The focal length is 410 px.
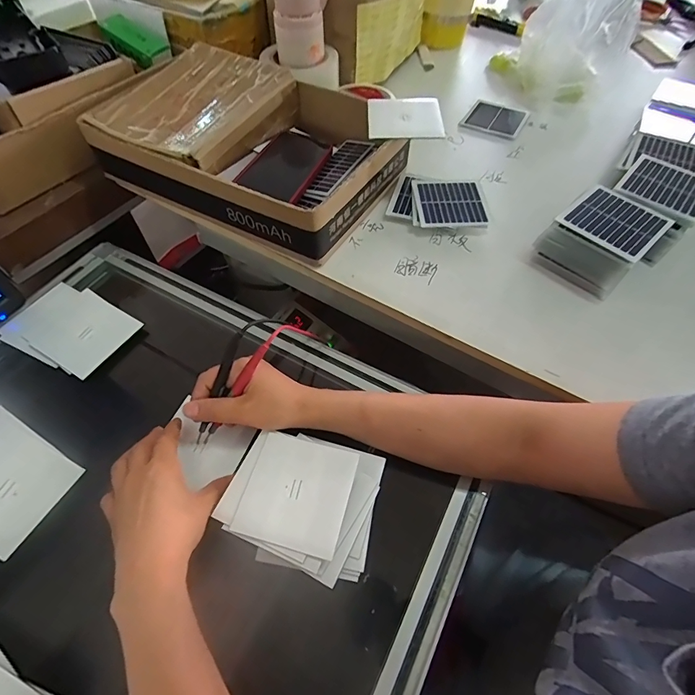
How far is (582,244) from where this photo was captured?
42.9 centimetres

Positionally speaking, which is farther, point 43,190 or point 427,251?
point 43,190

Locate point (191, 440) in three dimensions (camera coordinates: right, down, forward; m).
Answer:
(-0.158, 0.095, 0.414)

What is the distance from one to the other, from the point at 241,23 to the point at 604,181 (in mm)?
586

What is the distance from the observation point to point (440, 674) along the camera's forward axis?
45.4 centimetres

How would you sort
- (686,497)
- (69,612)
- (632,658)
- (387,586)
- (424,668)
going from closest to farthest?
(632,658)
(686,497)
(424,668)
(69,612)
(387,586)

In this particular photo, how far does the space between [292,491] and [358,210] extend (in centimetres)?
32.3

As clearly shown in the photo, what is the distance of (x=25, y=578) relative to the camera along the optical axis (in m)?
0.399

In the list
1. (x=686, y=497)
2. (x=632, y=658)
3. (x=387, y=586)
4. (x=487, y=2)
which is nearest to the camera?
(x=632, y=658)

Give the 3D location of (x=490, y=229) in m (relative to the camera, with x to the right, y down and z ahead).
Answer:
(0.171, -0.141, 0.487)

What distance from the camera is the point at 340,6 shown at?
577 mm

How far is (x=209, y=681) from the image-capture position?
0.258 metres

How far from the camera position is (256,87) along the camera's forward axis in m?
0.525

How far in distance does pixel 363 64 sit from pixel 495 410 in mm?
587

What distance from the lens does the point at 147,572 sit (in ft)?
0.885

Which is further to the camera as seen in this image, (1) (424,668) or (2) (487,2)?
(2) (487,2)

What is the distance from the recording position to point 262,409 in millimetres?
378

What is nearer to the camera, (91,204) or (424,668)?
(424,668)

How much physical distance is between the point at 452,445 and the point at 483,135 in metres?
0.486

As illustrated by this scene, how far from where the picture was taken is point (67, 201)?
0.542m

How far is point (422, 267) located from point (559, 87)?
421mm

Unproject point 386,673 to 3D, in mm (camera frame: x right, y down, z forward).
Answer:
(30, 250, 312)

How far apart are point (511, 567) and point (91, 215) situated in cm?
72.5
